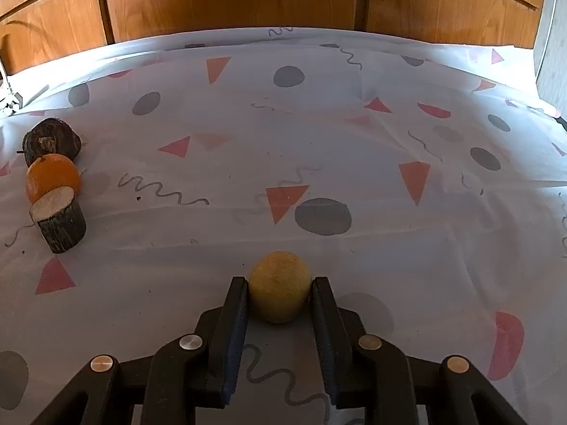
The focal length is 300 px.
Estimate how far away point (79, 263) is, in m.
0.130
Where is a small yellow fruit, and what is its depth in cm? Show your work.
Location: (278, 282)
Edge pixels: (260, 315), (296, 255)
Size in pixels = √((296 − 260)² + (315 − 255)²) = 70 px
Actual size ≈ 2.8 cm
Depth = focal length × actual size ÷ size in pixels = 300 × 2.8 ÷ 70 = 12.0 cm
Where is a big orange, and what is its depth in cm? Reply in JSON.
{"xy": [53, 171], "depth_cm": 14.6}
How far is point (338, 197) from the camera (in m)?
0.168
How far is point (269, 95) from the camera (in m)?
0.252
